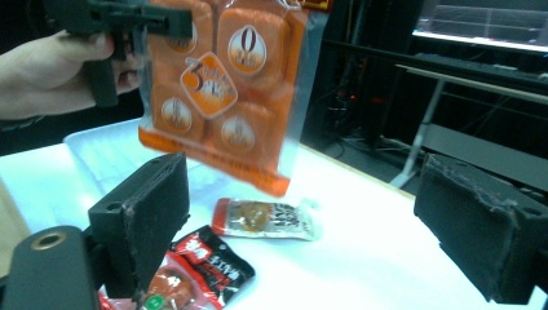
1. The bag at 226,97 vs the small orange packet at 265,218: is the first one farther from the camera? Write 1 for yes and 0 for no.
0
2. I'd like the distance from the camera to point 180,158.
8.9 centimeters
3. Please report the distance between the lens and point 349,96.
207.2 centimeters
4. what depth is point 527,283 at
6.4 centimeters
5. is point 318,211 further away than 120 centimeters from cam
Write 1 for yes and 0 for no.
0
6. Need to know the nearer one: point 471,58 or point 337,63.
point 471,58
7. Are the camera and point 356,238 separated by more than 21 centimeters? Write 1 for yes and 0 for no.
1
